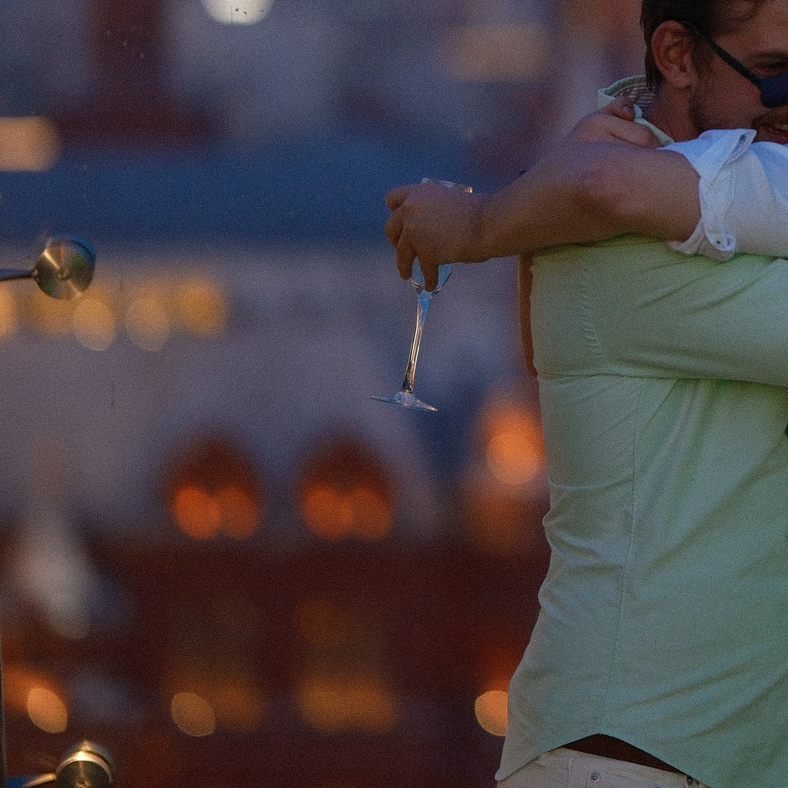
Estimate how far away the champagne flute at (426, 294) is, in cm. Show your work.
Edge pixels: (469, 187), (401, 408)
Actual size ≈ 21.4 cm
Size in pixels = √((469 − 401)² + (408 − 187)²) = 231 px
Focal length ≈ 7380 px
Depth = focal length × actual size ÷ size in pixels = 7380 × 21.4 ÷ 231 = 683.7 cm
